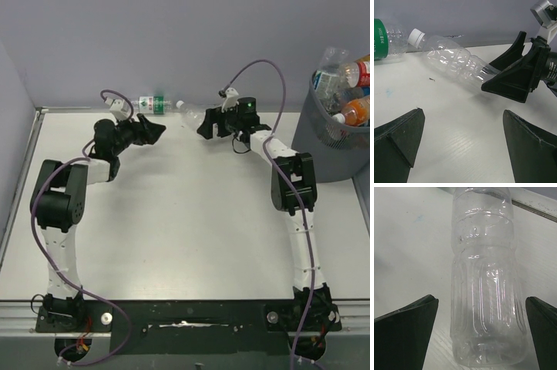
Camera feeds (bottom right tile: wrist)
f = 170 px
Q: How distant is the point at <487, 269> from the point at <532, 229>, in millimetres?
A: ~88 mm.
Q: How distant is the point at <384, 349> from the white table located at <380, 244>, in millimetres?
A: ~241 mm.
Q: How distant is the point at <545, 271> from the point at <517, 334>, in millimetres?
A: ~77 mm.
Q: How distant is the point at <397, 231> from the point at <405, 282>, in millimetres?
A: ~88 mm.
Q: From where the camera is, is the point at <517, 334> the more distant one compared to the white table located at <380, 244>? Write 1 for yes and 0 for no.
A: 0
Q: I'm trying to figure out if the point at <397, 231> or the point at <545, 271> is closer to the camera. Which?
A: The point at <545, 271>.
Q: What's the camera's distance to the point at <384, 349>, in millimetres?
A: ~77 mm.
